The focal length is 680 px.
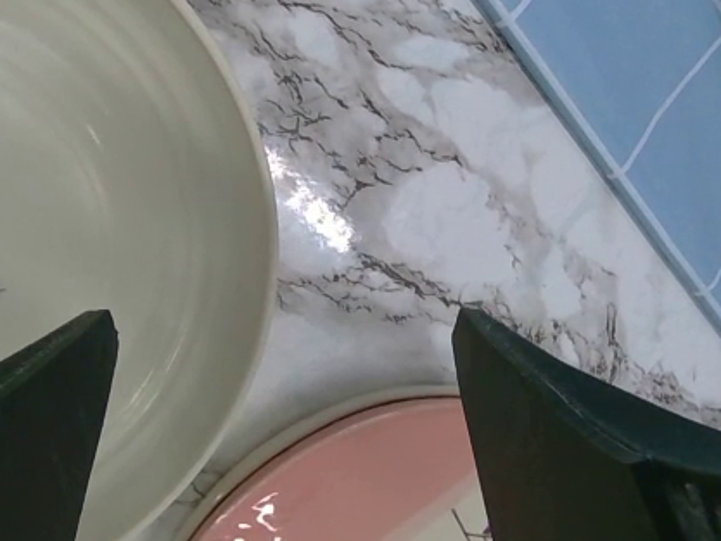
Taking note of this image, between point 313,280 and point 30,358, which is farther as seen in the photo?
point 313,280

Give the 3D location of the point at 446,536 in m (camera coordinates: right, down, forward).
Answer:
(0.035, 0.108, 0.284)

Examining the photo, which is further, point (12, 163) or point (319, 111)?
point (319, 111)

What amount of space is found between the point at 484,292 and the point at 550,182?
0.052m

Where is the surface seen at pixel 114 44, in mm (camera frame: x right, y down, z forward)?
(-67, -62, 178)

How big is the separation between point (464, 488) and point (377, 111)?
15.4 centimetres

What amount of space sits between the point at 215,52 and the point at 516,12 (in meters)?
0.122

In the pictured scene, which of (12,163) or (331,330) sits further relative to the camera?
(331,330)

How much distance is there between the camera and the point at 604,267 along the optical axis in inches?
11.91

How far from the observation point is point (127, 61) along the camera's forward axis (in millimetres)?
180

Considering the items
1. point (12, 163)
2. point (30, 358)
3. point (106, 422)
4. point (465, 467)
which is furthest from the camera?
point (465, 467)

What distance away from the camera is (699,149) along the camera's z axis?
0.300 metres

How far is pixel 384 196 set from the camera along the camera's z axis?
0.816 ft

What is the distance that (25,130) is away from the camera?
0.575 ft

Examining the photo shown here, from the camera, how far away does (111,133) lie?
7.30 inches

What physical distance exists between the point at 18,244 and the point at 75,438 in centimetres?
8.3

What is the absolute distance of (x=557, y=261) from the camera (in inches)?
11.44

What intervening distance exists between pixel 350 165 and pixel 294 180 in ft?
0.069

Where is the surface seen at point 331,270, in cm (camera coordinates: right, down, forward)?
(-1.1, 0.0, 24.8)

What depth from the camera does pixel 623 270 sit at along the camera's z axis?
307 mm

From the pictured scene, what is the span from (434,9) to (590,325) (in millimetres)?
156

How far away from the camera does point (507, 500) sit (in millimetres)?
114

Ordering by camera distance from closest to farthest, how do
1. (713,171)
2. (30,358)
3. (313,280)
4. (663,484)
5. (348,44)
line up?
(663,484) < (30,358) < (348,44) < (313,280) < (713,171)
